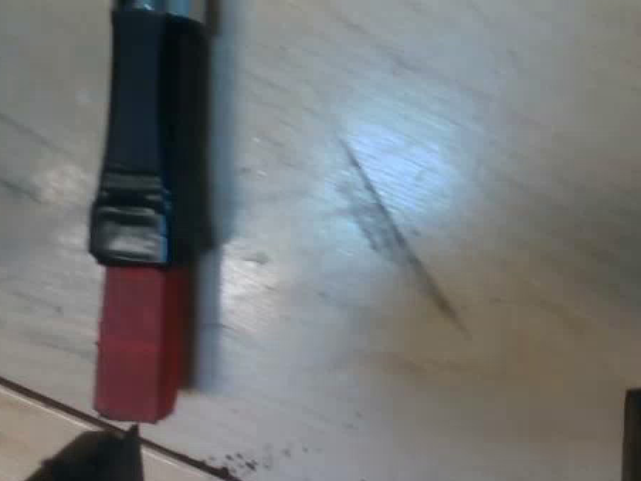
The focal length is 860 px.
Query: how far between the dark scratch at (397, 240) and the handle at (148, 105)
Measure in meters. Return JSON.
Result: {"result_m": 0.082}
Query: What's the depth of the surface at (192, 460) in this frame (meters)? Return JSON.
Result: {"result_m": 0.286}
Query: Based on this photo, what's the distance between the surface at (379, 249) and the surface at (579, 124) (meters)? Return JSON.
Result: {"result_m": 0.069}
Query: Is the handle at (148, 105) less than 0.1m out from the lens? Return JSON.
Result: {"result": false}
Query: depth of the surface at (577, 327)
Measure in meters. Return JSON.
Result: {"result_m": 0.254}
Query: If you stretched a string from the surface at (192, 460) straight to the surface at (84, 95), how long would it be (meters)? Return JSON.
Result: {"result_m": 0.122}
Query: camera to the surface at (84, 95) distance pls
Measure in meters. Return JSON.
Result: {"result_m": 0.279}
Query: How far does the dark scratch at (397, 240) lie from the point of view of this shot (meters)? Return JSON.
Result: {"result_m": 0.263}
